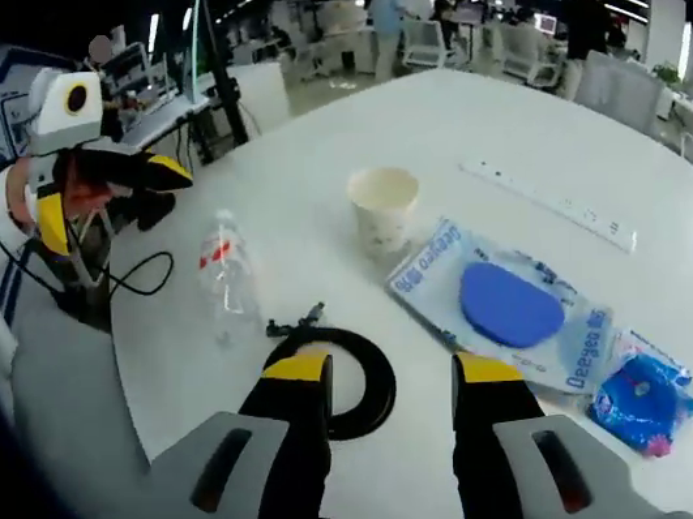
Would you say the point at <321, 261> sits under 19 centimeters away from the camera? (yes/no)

no

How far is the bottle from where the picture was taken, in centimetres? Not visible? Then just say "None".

25.4 centimeters

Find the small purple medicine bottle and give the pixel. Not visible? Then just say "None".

None

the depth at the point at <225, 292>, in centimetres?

24.4 centimeters

